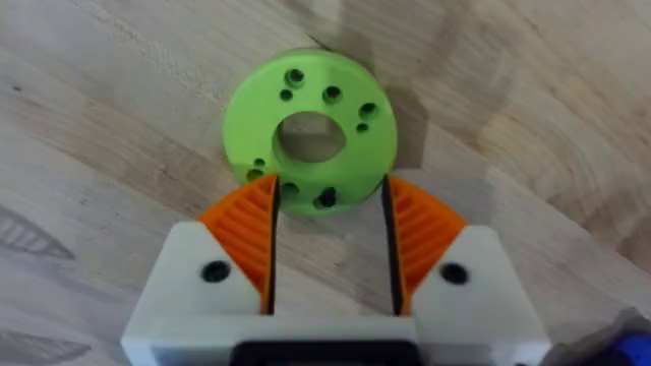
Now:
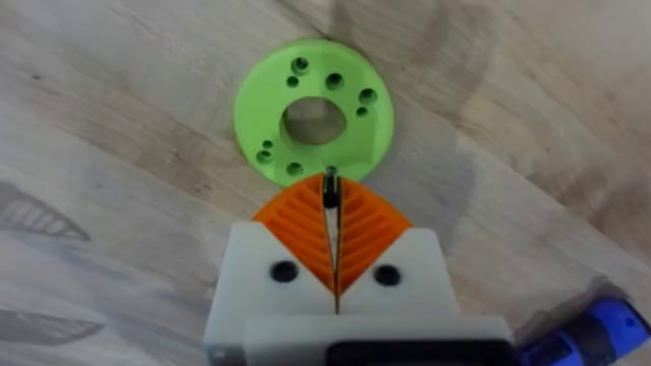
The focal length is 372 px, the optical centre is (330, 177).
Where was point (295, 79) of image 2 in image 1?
[289, 93]
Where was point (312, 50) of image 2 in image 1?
[308, 61]
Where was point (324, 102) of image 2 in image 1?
[325, 117]
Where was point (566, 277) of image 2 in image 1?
[589, 309]
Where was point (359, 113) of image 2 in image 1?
[359, 129]
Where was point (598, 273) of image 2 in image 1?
[627, 306]
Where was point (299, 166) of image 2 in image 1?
[294, 186]
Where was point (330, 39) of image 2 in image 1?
[328, 49]
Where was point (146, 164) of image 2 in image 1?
[133, 180]
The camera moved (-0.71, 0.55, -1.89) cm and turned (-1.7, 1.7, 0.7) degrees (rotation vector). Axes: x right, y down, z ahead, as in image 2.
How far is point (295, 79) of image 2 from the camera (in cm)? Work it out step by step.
In image 1: (289, 93)
Lens distortion: small
With the camera's turn undone = (289, 93) rotated by (1.7, -1.7, -0.7) degrees = (276, 82)
Shift in x = 276 - 295 = -19 px
Pixels from centre = 276 - 330 = -54 px
Depth = (focal length * move right - pixels from centre * move ahead) / shift = (372 * (-0.71) - (-54) * (-1.89)) / (-19) = (-264.12 - 102.06) / (-19) = -366.18 / (-19) = 19.3 cm
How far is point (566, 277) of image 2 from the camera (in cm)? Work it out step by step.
In image 1: (589, 309)
Lens distortion: small
With the camera's turn undone = (589, 309) rotated by (1.7, -1.7, -0.7) degrees = (572, 291)
Shift in y = 291 - 277 = 14 px
Pixels from centre = 291 - 177 = 114 px
Depth = (focal length * move down - pixels from centre * move ahead) / shift = (372 * 0.55 - 114 * (-1.89)) / 14 = (204.6 - (-215.46)) / 14 = 420.06 / 14 = 30.0 cm
